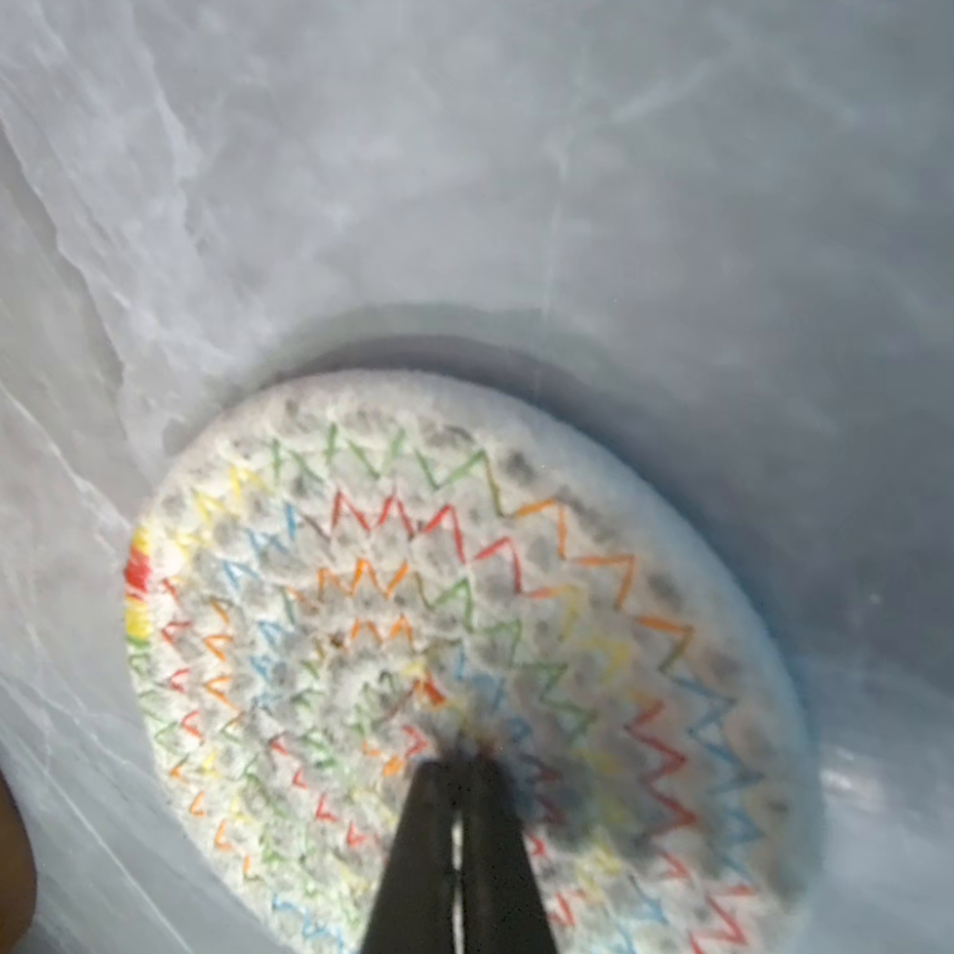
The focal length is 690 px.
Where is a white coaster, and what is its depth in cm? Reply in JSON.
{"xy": [468, 638], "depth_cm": 8.8}
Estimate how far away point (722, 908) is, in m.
0.086
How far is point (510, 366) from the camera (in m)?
0.082
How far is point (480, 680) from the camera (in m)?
0.089
